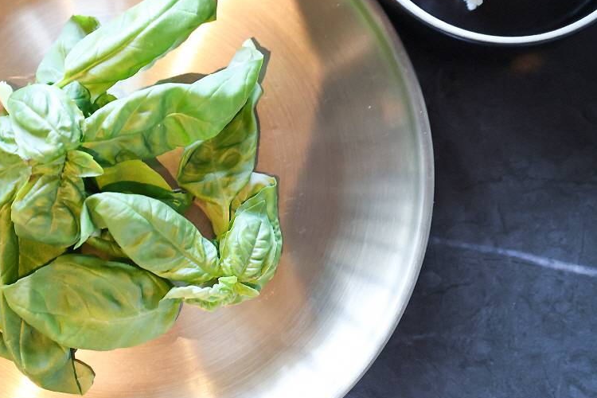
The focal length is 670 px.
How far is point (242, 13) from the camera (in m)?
0.283
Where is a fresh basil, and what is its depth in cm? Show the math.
Pixel: (27, 337)
Edge pixels: (0, 210), (60, 392)
Size in pixels = sqrt((60 - 0)^2 + (392 - 210)^2) = 192 px
Physical size: about 7.2 cm
Depth = focal length * physical size / size in pixels = 670 * 7.2 / 192 = 25.1 cm
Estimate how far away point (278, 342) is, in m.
0.289
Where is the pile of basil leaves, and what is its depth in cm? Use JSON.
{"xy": [114, 191], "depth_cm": 25.6}
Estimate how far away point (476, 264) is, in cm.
31.5
